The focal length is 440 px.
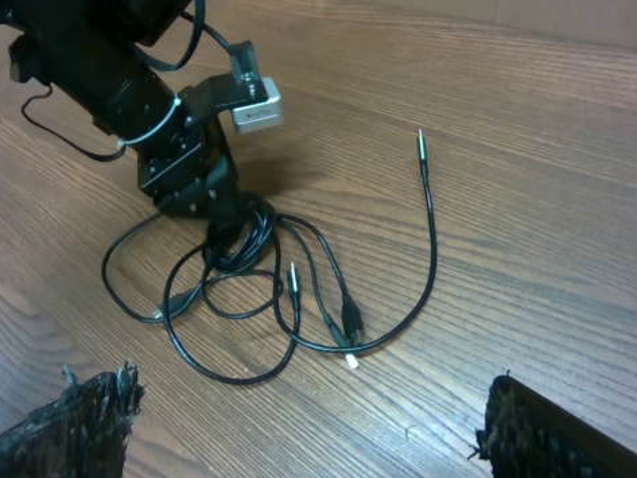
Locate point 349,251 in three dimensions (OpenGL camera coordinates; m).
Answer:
(0.029, -0.011, -0.408)

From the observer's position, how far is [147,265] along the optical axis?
45.7 cm

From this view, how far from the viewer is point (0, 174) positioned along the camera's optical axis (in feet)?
1.95

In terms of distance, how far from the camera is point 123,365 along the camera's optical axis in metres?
0.41

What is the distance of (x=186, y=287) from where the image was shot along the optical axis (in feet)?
1.42

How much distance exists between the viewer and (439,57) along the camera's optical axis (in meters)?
0.49

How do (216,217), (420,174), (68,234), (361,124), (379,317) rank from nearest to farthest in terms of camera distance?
(379,317) → (216,217) → (420,174) → (361,124) → (68,234)

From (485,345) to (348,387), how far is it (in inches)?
4.44

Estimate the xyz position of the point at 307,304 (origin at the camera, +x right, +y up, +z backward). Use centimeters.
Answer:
(-1.0, -5.9, -39.4)

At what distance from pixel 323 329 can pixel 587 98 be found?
0.34 meters

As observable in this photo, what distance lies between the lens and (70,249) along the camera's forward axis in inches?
19.54

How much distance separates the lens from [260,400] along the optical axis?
0.36 meters

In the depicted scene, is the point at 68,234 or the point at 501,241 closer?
the point at 501,241

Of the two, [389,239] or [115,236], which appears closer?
[389,239]

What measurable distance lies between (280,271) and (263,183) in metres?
0.11

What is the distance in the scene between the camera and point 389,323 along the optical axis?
36.7cm

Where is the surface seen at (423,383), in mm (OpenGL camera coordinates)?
(82, -112, -340)

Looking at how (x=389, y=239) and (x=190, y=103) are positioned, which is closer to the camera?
(x=190, y=103)

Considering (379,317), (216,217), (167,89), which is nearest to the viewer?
(167,89)

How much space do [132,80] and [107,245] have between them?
243 mm

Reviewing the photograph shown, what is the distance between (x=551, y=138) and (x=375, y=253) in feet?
0.66

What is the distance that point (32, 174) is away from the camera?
1.893 feet

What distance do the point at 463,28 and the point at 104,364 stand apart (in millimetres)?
531
